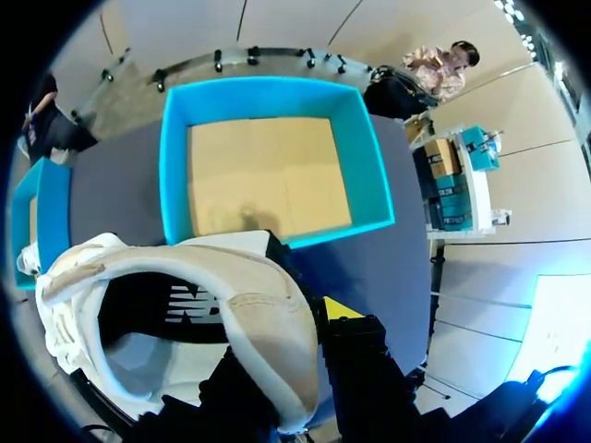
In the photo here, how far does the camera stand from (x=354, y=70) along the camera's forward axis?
1535mm

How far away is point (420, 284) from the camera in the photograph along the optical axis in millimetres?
562

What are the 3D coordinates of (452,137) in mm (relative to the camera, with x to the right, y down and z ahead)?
(1083, -670, 1056)

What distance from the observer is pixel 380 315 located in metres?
0.493

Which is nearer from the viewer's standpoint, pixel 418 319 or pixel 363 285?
pixel 363 285

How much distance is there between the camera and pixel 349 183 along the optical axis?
1.449 ft

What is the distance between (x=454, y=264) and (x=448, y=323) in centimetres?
61.9

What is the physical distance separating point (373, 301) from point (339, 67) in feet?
6.577

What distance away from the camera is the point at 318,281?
430 mm

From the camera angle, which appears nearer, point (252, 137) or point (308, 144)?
point (252, 137)

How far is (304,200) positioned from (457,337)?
80.91 inches

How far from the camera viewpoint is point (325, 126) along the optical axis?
452 mm

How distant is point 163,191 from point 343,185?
0.381 meters

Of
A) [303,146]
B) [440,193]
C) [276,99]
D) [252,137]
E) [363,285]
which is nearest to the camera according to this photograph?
[276,99]

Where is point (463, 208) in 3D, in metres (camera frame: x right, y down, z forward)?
(1.178, -0.143, 1.133)

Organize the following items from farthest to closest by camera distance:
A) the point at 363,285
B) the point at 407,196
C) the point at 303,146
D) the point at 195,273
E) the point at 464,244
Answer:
the point at 464,244, the point at 407,196, the point at 363,285, the point at 303,146, the point at 195,273

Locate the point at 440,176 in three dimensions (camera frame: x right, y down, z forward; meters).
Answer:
(0.979, -0.373, 1.173)

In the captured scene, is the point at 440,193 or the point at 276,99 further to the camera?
the point at 440,193

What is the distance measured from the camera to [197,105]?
27.4cm

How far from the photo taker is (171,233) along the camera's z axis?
21.2cm

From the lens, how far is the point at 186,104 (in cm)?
25.7

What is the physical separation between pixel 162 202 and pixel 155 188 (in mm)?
170

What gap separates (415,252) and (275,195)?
462 millimetres
